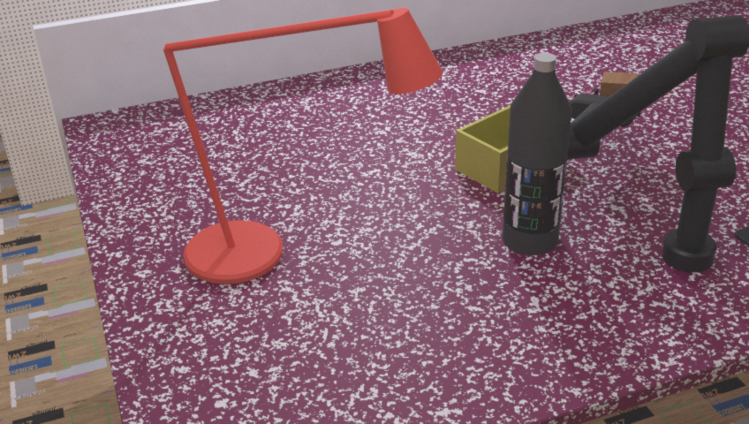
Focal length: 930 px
Q1. Do you think the spot at (729,22) or the spot at (737,231) is closer to the camera?
A1. spot at (729,22)

Q2. Can you tell how far the bottle @ (536,161) is from the camera? Use m. Just the number.
A2. 1.33

Q3. checking depth order, the spot at (496,132) or the spot at (379,78) nearer the camera?
A3. spot at (496,132)

Q4. Which has the larger distance to the camera, the spot at (741,8) or the spot at (373,18)?
A4. spot at (741,8)

Q5. What depth does the camera see the spot at (653,205) at? Use m. Just the number.
A5. 1.53

